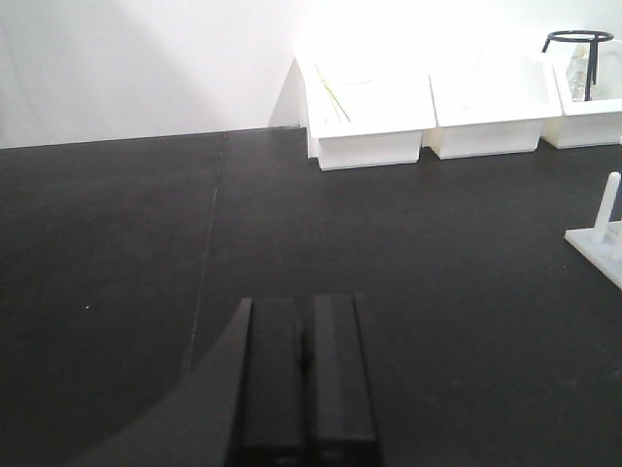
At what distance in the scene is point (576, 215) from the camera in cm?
48.9

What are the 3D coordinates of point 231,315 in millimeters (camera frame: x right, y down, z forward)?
(-55, 83, 386)

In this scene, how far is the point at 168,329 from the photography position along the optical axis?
0.376 metres

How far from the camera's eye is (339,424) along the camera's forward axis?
2.89 inches

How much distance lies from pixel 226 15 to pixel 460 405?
63.7 cm

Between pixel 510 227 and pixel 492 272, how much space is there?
0.086 metres

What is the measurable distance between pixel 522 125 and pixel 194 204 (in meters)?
0.423

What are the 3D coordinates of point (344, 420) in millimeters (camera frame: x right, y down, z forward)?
(7, 32, 74)

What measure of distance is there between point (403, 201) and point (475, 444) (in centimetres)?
30.5

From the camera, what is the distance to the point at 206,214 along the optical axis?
0.544m

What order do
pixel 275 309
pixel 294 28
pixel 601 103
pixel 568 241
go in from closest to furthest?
pixel 275 309 → pixel 568 241 → pixel 601 103 → pixel 294 28

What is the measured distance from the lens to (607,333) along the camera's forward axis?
34.2 cm

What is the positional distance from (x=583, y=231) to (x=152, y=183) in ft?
1.625

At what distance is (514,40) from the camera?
2.554 feet

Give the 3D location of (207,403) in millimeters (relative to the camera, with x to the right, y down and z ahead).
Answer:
(-14, 30, 75)

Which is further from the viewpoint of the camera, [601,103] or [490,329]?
[601,103]

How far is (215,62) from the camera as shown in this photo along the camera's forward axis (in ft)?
2.491

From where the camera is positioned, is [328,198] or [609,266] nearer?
[609,266]

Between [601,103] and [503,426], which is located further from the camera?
[601,103]

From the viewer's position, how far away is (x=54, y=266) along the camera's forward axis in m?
0.467

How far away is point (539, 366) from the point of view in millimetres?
319

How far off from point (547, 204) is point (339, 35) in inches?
16.37

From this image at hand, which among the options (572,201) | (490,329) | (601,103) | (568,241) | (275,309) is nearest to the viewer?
(275,309)
